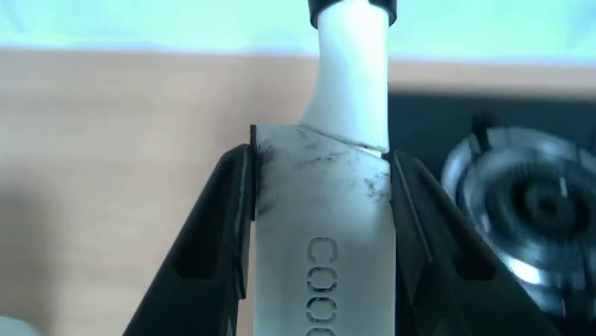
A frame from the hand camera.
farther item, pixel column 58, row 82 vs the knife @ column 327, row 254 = pixel column 58, row 82
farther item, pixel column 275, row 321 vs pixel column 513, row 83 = pixel column 513, row 83
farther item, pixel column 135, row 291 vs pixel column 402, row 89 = pixel column 402, row 89
